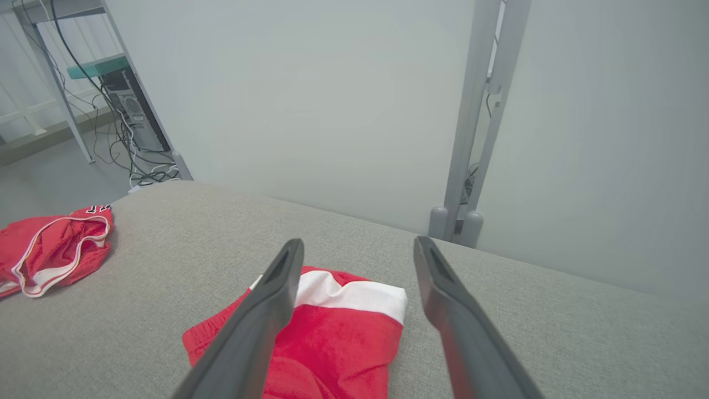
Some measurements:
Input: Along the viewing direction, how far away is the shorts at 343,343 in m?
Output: Approx. 0.211 metres
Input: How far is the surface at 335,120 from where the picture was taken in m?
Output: Approx. 0.616 metres
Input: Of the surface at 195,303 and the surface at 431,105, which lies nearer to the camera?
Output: The surface at 195,303
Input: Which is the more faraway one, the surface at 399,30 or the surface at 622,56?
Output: The surface at 399,30
